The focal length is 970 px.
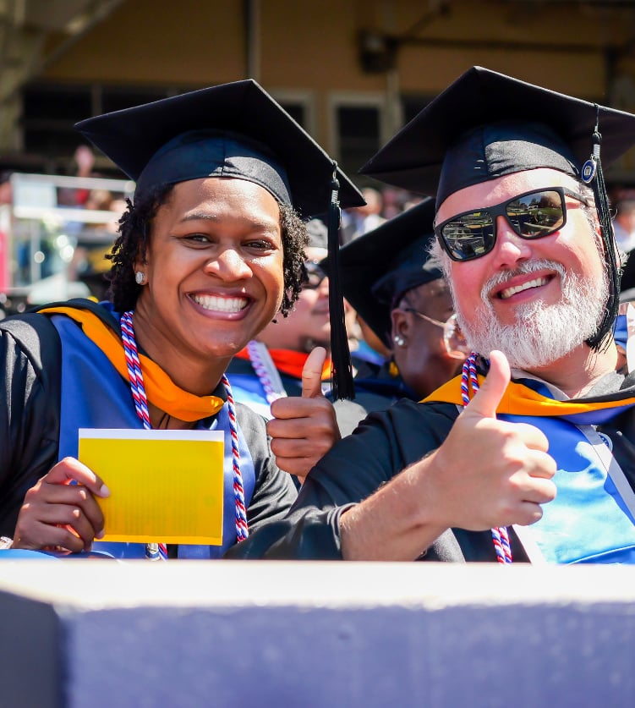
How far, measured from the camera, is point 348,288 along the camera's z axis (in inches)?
161

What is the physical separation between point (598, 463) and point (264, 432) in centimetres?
109

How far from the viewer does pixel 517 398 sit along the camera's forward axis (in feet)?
7.78

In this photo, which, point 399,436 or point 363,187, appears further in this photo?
point 363,187

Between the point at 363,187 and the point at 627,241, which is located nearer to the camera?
the point at 627,241

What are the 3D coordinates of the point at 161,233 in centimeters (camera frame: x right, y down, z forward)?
(-43, -33, 267)

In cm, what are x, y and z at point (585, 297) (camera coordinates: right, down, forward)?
(68, -14, 246)

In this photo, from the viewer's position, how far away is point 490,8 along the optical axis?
15859 millimetres

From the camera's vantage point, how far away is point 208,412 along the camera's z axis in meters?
2.70

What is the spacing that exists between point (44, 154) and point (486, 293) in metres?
12.6

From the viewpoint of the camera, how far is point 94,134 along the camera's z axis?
291 cm

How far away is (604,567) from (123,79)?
1421 centimetres

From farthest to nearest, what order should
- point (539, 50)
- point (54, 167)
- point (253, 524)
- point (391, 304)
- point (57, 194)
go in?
point (539, 50) > point (54, 167) > point (57, 194) > point (391, 304) > point (253, 524)

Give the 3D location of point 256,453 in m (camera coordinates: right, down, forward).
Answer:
(-0.18, 0.29, 2.86)

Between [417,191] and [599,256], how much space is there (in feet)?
2.48

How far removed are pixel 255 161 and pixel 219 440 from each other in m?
0.89

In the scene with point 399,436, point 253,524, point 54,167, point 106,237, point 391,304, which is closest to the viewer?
point 399,436

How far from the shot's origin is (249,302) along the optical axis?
2.67 metres

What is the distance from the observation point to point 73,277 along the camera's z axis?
26.3ft

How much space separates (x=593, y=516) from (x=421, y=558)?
41 centimetres

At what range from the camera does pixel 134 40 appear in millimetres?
14180

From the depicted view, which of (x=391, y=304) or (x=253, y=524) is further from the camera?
(x=391, y=304)

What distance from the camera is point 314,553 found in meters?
1.81
